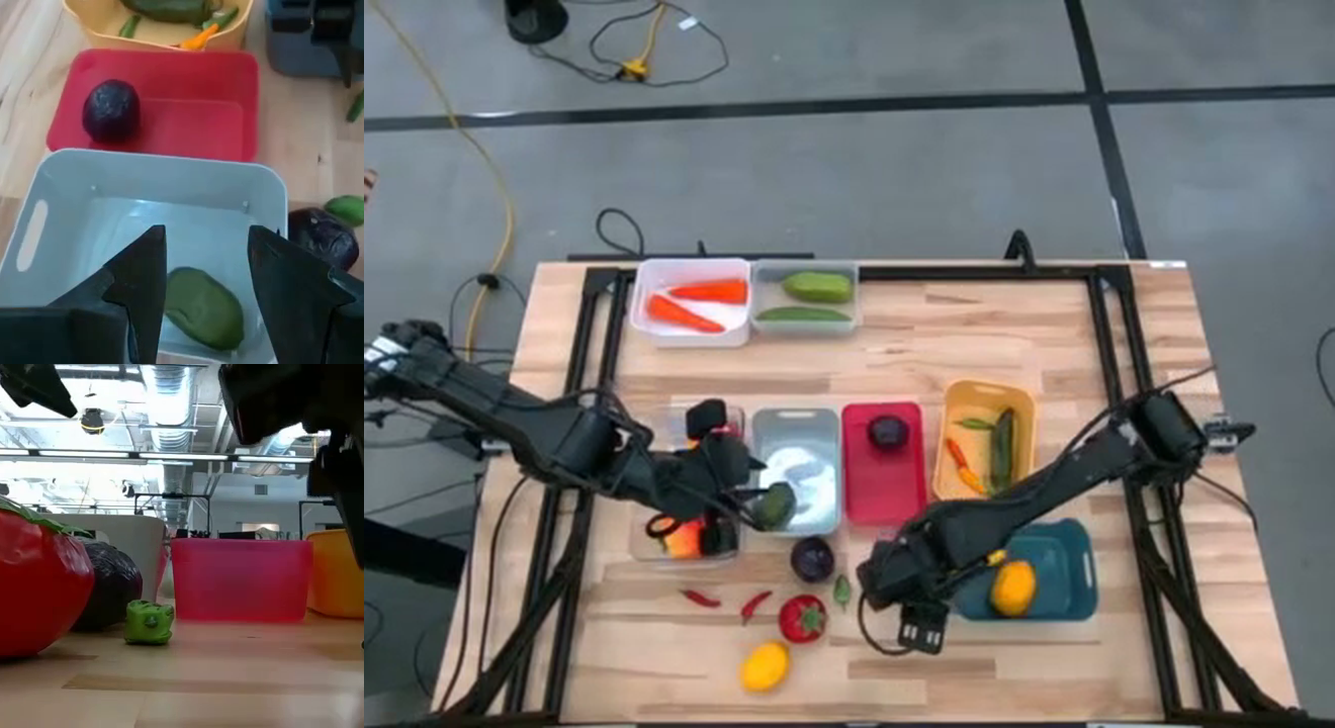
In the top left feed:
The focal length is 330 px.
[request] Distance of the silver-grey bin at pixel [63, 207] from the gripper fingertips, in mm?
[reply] Approximately 215 mm.
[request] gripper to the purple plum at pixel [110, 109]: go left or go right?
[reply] My answer: left.
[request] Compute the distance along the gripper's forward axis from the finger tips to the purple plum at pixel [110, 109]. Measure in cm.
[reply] Close to 22.5 cm.
